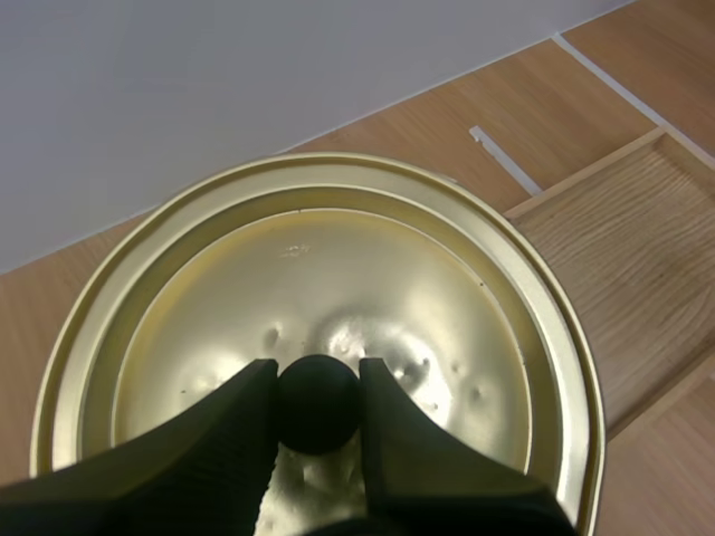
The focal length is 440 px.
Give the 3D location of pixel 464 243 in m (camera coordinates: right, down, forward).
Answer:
(0.035, -0.008, 0.155)

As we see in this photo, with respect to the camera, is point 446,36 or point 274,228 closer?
point 274,228

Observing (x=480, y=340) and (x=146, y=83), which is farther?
(x=146, y=83)

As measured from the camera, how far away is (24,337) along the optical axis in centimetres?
27.6

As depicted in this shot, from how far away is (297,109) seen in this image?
33.1 cm

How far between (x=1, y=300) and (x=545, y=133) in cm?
44.2

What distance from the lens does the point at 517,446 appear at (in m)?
0.14

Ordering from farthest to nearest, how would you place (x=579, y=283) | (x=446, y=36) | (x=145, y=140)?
(x=446, y=36) → (x=579, y=283) → (x=145, y=140)

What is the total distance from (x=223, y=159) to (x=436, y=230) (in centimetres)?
22.8

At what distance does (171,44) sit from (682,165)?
400 mm

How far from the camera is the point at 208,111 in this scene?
0.928 ft

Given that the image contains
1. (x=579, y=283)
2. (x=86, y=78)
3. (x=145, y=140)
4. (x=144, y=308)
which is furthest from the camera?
(x=579, y=283)

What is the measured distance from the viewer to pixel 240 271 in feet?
0.51

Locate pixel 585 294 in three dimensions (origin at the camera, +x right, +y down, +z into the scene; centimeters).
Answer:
(15.7, 1.9, 30.8)

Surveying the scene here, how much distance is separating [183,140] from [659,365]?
0.35 metres

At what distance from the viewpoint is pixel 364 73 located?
0.34 meters

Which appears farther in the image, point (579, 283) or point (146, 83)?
point (579, 283)

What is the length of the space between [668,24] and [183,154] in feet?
1.75

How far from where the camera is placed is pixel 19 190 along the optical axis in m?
0.25

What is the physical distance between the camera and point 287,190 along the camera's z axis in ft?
0.51

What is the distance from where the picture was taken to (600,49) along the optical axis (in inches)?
17.76

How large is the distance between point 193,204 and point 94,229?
0.680 ft

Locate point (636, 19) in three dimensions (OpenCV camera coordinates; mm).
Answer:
(302, -276, 480)
